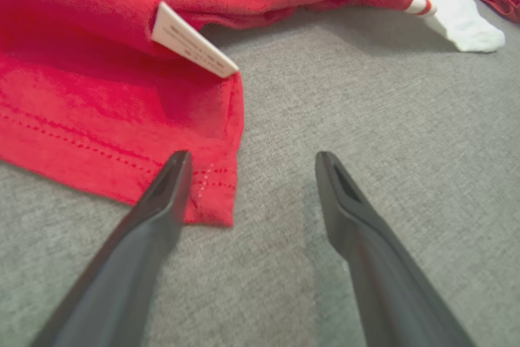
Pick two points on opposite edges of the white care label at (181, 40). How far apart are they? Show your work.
Real size ≈ 2.9 cm
Opposite edges: (156, 18), (224, 78)
Size in the image = √((224 − 156)² + (78 − 18)²) = 91 px
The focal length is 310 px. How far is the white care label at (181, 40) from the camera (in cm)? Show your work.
Distance = focal length × real size ÷ size in the image = 310 × 2.9 ÷ 91 = 9.9 cm
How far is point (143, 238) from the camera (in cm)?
7.1
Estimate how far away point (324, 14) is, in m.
0.187
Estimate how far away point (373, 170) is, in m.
0.122
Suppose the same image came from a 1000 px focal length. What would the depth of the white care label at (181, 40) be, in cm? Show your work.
Distance = focal length × real size ÷ size in the image = 1000 × 2.9 ÷ 91 = 31.9 cm
